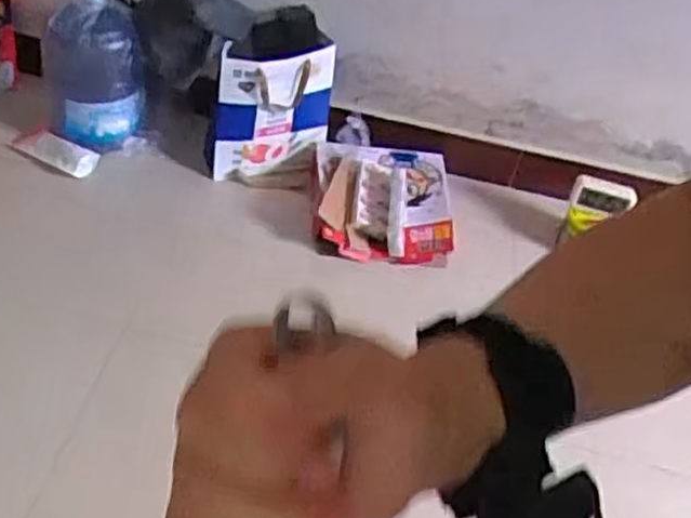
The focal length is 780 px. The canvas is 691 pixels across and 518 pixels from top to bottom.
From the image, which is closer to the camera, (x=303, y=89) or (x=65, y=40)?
(x=65, y=40)

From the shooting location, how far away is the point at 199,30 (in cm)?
167.3

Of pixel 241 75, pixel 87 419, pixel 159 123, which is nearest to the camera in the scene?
pixel 87 419

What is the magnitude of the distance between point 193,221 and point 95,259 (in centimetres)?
24.7

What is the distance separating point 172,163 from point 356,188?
45.1 centimetres

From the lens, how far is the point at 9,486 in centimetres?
145.4

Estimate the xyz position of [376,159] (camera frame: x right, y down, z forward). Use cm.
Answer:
(7.7, -25.0, 196.1)

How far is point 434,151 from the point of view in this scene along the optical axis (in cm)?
203.8

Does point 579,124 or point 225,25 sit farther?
point 579,124

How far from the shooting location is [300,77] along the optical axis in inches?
71.11

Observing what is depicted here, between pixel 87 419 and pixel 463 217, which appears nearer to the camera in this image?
pixel 87 419

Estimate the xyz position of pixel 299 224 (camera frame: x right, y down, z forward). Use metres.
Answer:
(-0.123, -0.091, 2.038)

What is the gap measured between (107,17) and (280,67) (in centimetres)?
39.2

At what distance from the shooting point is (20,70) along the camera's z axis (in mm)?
1889

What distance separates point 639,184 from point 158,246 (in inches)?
45.96

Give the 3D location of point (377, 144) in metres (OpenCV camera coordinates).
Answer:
(0.082, -0.295, 2.002)

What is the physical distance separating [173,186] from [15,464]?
728mm

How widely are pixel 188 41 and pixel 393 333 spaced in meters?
0.86

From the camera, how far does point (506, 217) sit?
1.95 meters

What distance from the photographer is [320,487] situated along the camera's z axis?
0.705ft

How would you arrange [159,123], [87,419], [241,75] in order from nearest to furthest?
[87,419] → [241,75] → [159,123]

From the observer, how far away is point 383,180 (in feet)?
6.24

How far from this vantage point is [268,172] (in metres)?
1.95
